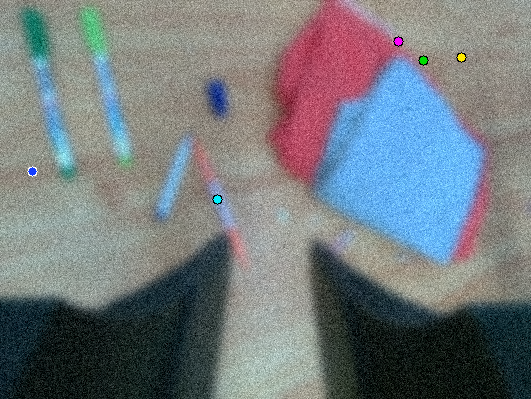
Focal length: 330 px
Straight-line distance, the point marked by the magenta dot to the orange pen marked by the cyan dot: 0.33 m.
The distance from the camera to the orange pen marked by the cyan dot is 0.31 m.
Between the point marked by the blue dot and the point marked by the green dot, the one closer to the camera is the point marked by the blue dot.
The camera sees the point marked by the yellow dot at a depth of 0.48 m.
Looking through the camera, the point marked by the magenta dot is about 0.43 m away.
